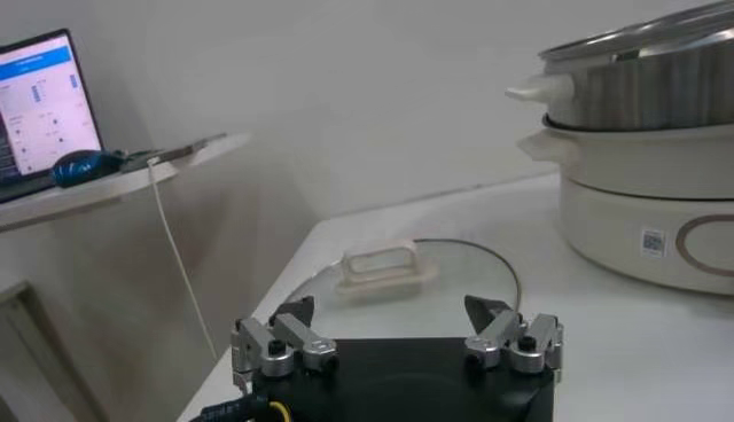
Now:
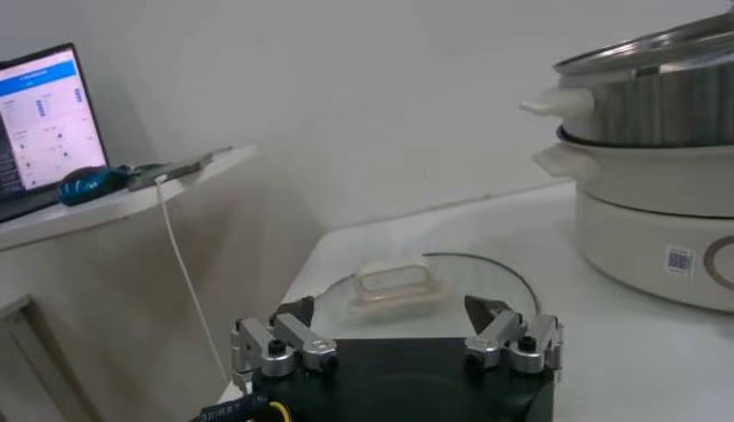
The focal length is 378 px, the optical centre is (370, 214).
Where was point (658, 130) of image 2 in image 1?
[639, 113]
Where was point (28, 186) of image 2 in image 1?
[23, 171]
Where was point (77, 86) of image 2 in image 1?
[72, 72]
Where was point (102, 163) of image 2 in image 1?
[96, 147]
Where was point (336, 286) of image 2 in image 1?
[327, 270]
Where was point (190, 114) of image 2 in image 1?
[186, 101]
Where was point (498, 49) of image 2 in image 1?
[490, 39]
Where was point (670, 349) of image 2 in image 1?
[642, 326]
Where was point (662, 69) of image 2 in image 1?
[642, 53]
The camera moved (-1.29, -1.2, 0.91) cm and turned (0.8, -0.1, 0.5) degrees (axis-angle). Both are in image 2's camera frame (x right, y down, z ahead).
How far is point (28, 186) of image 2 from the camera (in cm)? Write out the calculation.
In image 1: (23, 171)
Lens distortion: small
With the camera's turn undone = (23, 171) rotated by (-0.8, 0.1, -0.5) degrees = (24, 179)
Parallax in y = 179 - 186 = -7 px, too small to triangulate
Depth by eye ~ 69.1 cm
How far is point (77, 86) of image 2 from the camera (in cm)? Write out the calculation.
In image 1: (72, 72)
Lens distortion: small
With the camera's turn undone = (72, 72) rotated by (-0.8, 0.1, -0.5) degrees = (73, 81)
Parallax in y = 81 - 86 = -5 px, too small to triangulate
Depth by eye ~ 66.4 cm
